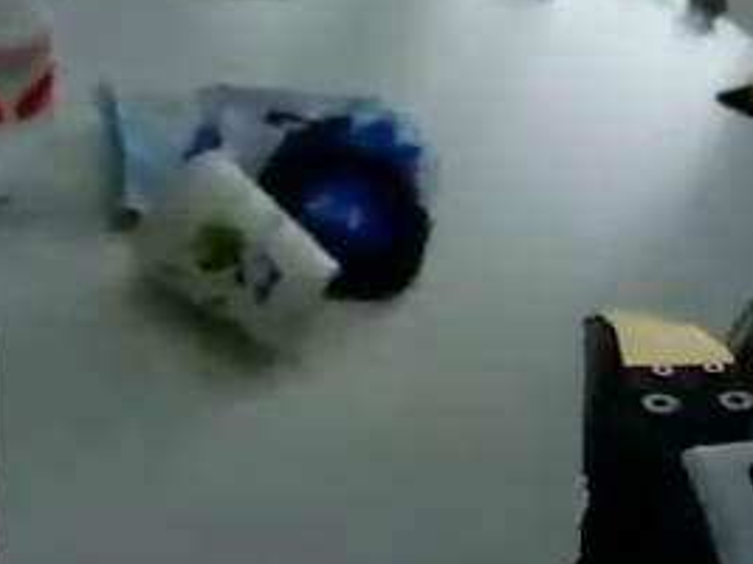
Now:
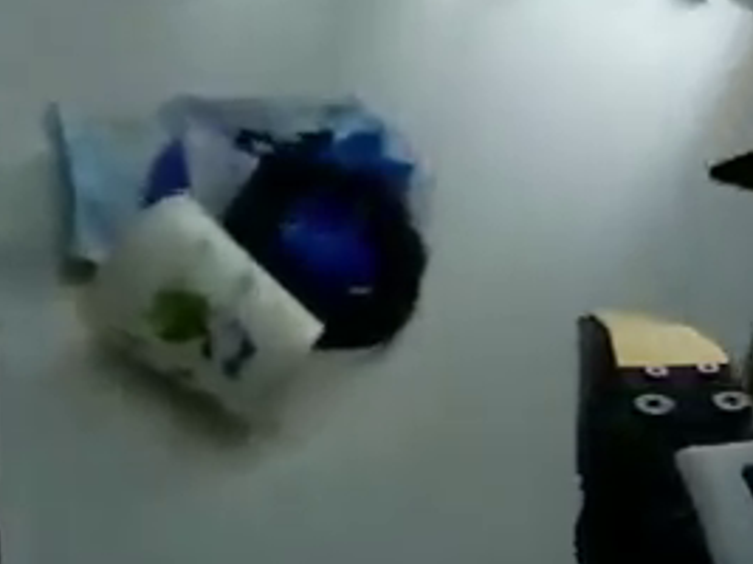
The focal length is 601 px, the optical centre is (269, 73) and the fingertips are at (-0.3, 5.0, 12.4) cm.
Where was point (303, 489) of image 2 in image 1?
[316, 413]
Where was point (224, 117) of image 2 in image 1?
[255, 101]
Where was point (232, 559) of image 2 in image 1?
[251, 470]
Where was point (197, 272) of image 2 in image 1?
[234, 211]
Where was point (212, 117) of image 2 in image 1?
[245, 101]
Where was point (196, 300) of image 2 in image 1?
[232, 233]
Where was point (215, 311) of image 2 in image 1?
[249, 244]
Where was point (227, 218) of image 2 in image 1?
[258, 177]
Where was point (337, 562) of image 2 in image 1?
[344, 480]
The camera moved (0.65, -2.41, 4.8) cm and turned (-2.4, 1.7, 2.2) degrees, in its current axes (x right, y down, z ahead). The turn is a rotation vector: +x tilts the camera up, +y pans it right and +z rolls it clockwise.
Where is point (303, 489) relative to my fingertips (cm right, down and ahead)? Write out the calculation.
Match in image 1: (316, 413)
Lens distortion: too large to triangulate
Depth by eye ~ 20.2 cm
Right of the camera ~ 1.4 cm
Down from the camera ~ 17.0 cm
From the fingertips = (right, down, depth) - fingertips = (1.4, 17.0, 20.2) - (-0.3, 5.0, 12.4) = (1.7, 12.0, 7.8) cm
Between the fingers? no
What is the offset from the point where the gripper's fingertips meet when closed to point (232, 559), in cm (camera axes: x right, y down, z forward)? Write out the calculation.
Match in image 1: (251, 470)
Lens distortion: too large to triangulate
Depth by eye ~ 17.0 cm
Right of the camera ~ -1.4 cm
Down from the camera ~ 18.3 cm
From the fingertips = (right, down, depth) - fingertips = (-1.4, 18.3, 17.0) - (-0.3, 5.0, 12.4) = (-1.1, 13.3, 4.6) cm
Between the fingers? no
